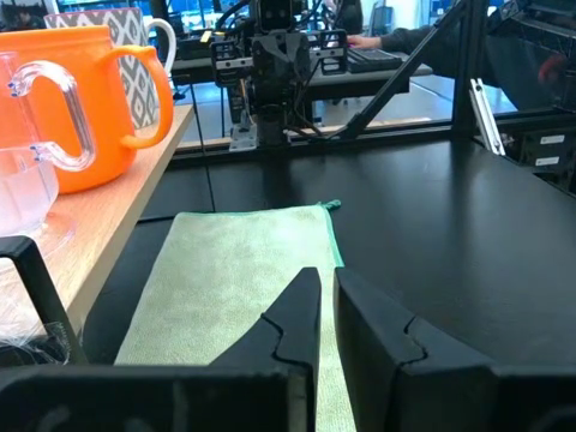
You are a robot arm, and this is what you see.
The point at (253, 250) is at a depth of 426 millimeters.
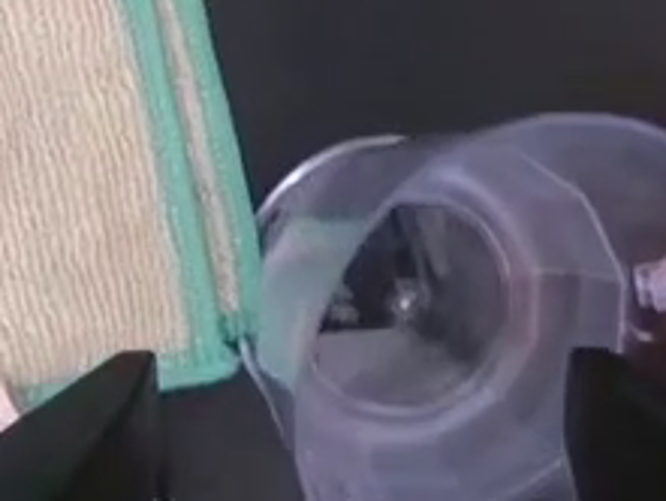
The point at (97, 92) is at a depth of 184 millimeters.
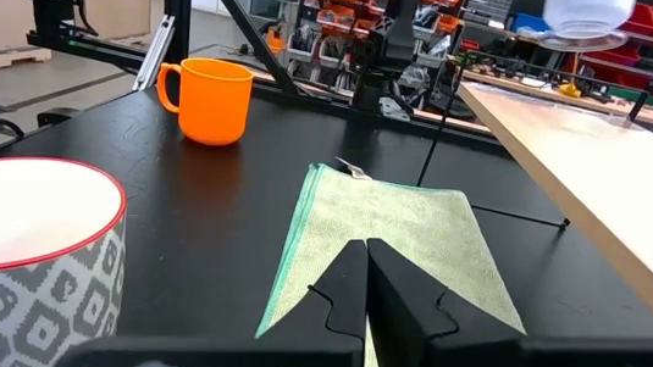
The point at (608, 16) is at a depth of 335 millimeters.
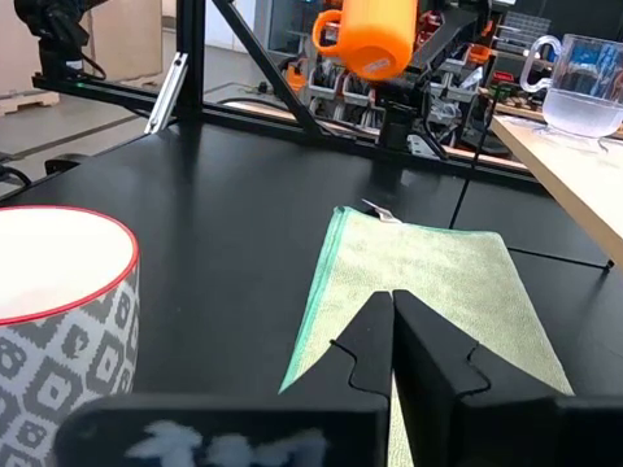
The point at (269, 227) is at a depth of 447 millimeters.
